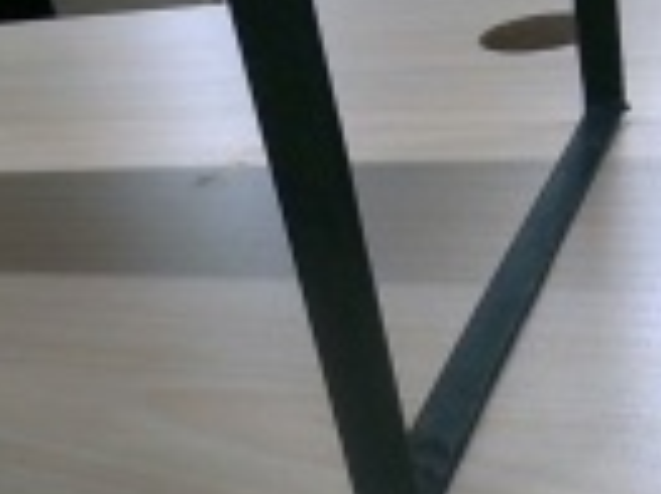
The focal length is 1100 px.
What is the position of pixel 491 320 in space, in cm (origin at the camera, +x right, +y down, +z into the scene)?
(4.9, 2.3, 33.6)

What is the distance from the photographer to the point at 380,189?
0.45 meters

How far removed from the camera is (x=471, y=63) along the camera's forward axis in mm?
572

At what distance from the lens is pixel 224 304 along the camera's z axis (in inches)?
15.23

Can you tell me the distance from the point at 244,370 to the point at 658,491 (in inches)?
5.40

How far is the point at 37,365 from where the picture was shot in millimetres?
371

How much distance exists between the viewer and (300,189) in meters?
0.23

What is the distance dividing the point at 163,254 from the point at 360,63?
21.6 cm

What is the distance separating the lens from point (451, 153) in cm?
47.0

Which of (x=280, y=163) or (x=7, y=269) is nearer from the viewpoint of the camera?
(x=280, y=163)

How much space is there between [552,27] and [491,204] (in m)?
0.22

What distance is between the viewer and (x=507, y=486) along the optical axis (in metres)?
0.27

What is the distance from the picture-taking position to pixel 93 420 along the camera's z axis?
0.33 meters

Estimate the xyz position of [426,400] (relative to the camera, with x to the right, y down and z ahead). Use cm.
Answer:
(2.7, 4.3, 30.4)

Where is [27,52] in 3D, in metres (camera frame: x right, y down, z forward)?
(-0.205, -0.129, 0.764)

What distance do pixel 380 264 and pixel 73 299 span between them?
116 mm

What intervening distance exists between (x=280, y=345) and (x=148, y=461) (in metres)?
0.07

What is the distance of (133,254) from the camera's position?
0.44 meters

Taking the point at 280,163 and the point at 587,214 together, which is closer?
the point at 280,163

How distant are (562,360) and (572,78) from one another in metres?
0.24
